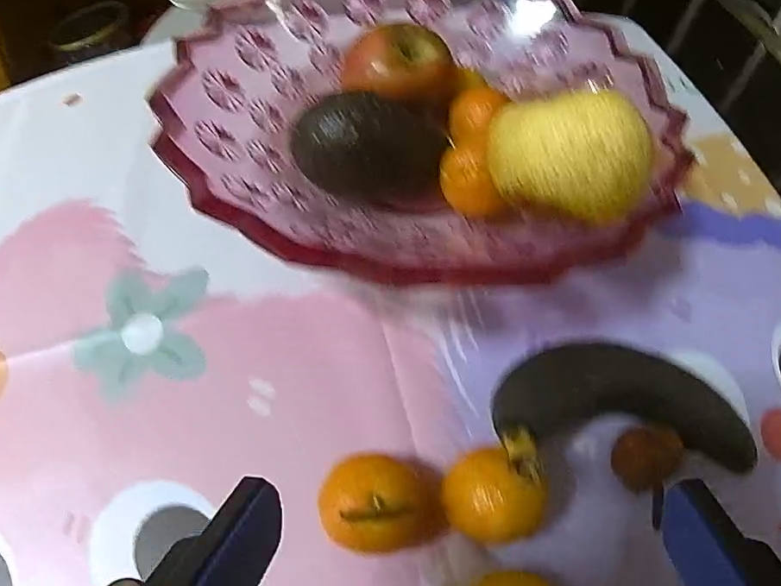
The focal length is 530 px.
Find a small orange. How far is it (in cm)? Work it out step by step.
Location: (494, 503)
Endpoints: (452, 468), (534, 531)
Apparent size = sqrt((534 - 452)**2 + (531 - 468)**2) = 103 px
Physical size ~ 3.8 cm
Depth = focal length * physical size / apparent size = 530 * 3.8 / 103 = 19.6 cm
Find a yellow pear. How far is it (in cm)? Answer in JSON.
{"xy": [571, 153], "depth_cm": 18.5}
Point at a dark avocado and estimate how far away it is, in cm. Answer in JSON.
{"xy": [361, 145], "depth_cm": 22.7}
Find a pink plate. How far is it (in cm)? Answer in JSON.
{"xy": [269, 51], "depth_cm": 26.5}
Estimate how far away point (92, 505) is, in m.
0.179
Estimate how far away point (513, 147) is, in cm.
19.8
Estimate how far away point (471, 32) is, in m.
0.315
